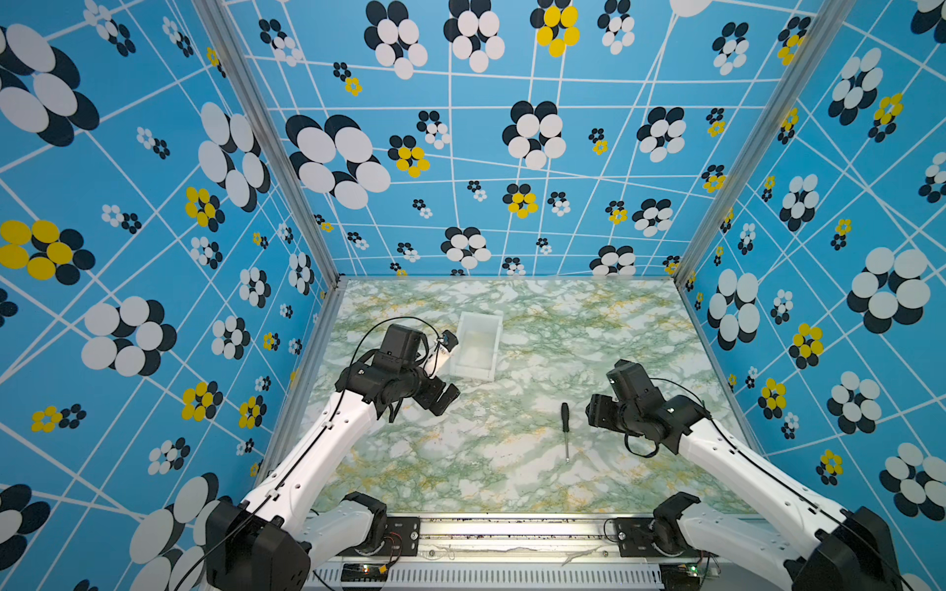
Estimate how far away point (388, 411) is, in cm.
93.0
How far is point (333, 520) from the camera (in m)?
0.560
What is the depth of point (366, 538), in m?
0.640
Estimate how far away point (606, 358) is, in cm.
103.3
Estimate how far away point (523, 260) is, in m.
1.222
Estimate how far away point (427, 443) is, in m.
0.881
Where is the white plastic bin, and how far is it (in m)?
(479, 333), 1.078 m
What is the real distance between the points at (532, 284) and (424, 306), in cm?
36.5
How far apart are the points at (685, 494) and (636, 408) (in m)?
0.212
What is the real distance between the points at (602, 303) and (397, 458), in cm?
75.5
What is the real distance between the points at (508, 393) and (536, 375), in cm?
9.5
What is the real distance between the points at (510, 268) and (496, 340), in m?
0.359
